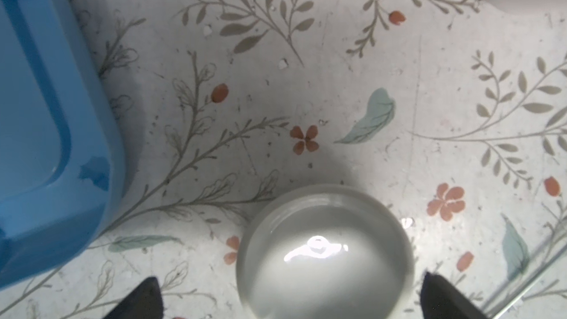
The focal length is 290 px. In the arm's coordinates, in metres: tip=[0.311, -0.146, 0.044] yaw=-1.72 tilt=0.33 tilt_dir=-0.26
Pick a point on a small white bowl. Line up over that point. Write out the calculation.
Small white bowl: pixel (324, 271)
Going straight down, the gripper lands at: (287, 258)
Offset right in the image: about 0.015 m
Offset up in the image: about -0.006 m
Image right, in the arm's axes = (cos(yaw), sin(yaw)) = (cos(-1.72), sin(-1.72)) = (-0.149, -0.989)
Image up, in the arm's axes = (-sin(yaw), cos(yaw)) = (0.989, -0.149)
Move = offset right * image right + offset up * image up = 0.015 * (-0.149, -0.989) + (-0.006) * (0.989, -0.149) = (-0.008, -0.014) m
Target = tip + move = (0.311, -0.146) + (-0.008, -0.014) = (0.303, -0.160) m
Distance to move = sqrt((-0.008)^2 + (-0.014)^2) = 0.016 m
Lined up to begin with (within 0.02 m)? 0.016 < 0.02, so yes
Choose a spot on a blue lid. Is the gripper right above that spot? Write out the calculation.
Blue lid: pixel (3, 155)
Going straight down, the gripper lands at: (287, 258)
Offset right in the image: about -0.108 m
Offset up in the image: about 0.039 m
Image right, in the arm's axes = (cos(yaw), sin(yaw)) = (cos(-1.72), sin(-1.72)) = (-0.149, -0.989)
Image up, in the arm's axes = (-sin(yaw), cos(yaw)) = (0.989, -0.149)
Move = offset right * image right + offset up * image up = -0.108 * (-0.149, -0.989) + 0.039 * (0.989, -0.149) = (0.055, 0.101) m
Target = tip + move = (0.311, -0.146) + (0.055, 0.101) = (0.366, -0.045) m
Distance to move = sqrt(0.055^2 + 0.101^2) = 0.115 m
Lined up (within 0.02 m)? 0.115 >= 0.02, so no
